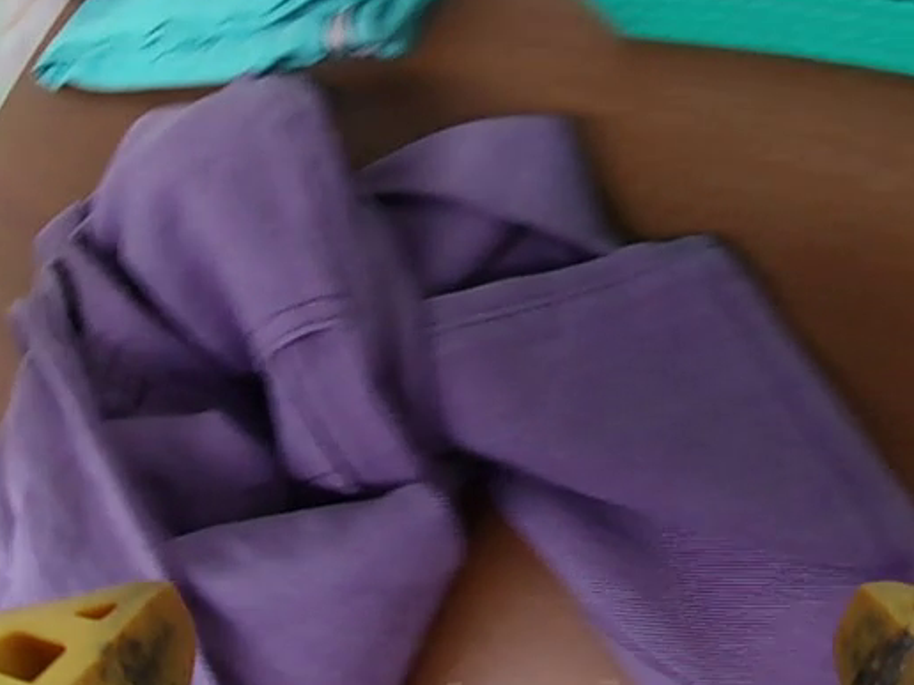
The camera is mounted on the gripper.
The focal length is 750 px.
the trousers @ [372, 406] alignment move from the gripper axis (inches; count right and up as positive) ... [-1.9, -1.7]
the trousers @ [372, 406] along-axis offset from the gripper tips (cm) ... 10.0
